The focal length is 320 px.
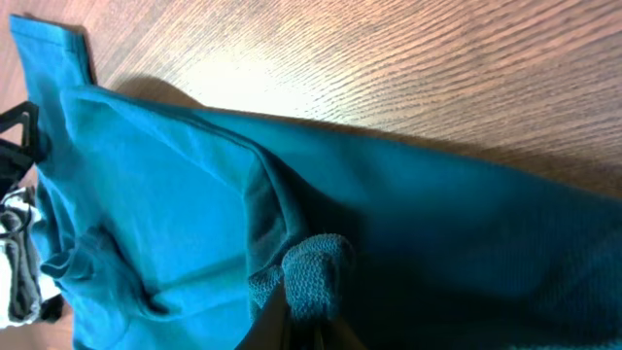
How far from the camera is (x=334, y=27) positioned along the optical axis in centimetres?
17.7

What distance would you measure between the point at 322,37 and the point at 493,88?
9.5 cm

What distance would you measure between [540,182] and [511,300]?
0.204ft

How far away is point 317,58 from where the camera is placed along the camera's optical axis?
0.187 m

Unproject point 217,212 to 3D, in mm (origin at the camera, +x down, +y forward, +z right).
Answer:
(33, 274, -79)

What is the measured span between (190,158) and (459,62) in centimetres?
20.9

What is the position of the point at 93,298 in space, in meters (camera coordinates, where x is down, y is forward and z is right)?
(0.165, 0.411, -0.282)

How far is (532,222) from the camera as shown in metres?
0.146

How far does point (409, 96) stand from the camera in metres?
0.163

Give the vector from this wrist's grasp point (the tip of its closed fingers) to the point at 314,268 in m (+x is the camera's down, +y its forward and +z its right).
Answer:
(-0.010, -0.014, 0.002)

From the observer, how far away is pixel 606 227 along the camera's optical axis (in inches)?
5.09

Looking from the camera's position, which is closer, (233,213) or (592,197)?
(592,197)

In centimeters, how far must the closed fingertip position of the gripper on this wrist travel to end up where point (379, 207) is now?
10.0

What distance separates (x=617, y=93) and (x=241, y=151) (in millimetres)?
198

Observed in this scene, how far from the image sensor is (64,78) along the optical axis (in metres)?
0.352

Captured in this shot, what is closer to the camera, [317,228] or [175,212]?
[317,228]

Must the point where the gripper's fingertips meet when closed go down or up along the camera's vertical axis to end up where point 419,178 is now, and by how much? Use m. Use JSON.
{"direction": "up", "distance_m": 0.033}

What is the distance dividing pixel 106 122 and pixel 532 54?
36.2 cm

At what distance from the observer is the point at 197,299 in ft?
0.997

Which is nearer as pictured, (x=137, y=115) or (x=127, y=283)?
(x=137, y=115)

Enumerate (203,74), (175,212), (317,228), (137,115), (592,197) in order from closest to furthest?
(592,197)
(317,228)
(203,74)
(137,115)
(175,212)

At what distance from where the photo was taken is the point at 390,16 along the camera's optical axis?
0.159 metres

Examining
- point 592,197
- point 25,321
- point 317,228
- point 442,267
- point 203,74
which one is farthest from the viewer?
point 25,321

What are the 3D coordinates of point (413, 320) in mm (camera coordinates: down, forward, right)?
(86, 184, 62)

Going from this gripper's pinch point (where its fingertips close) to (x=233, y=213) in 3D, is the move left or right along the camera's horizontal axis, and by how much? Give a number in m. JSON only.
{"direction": "left", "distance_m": 0.061}

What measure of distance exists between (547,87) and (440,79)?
43 mm

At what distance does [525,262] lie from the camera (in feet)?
0.492
